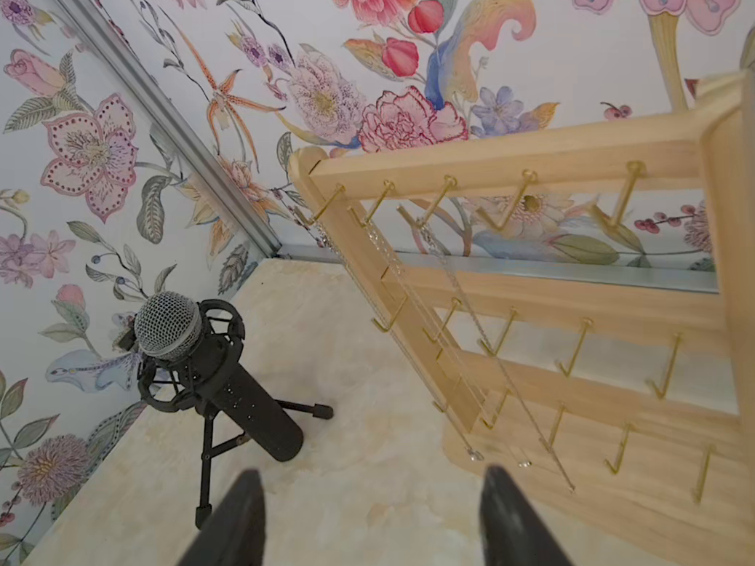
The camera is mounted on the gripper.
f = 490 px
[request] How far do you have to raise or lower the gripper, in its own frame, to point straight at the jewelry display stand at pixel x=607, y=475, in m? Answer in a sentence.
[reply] In the gripper frame, the vertical correction needed to align with the jewelry display stand at pixel x=607, y=475 is 0.210 meters down.
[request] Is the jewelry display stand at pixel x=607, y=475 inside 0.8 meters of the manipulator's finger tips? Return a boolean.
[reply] true
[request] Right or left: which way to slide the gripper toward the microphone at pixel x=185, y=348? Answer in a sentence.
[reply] To grasp the microphone at pixel x=185, y=348, the jaws have to slide left.
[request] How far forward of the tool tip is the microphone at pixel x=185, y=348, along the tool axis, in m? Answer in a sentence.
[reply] To be level with the microphone at pixel x=185, y=348, the gripper must still advance 0.245 meters.
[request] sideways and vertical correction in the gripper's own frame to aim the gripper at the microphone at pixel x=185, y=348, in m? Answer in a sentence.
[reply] To line the gripper up with the microphone at pixel x=185, y=348 in its own frame, it should move 0.151 meters left and 0.171 meters down.
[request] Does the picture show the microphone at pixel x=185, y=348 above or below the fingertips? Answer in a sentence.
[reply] The microphone at pixel x=185, y=348 appears above the fingertips in the picture.
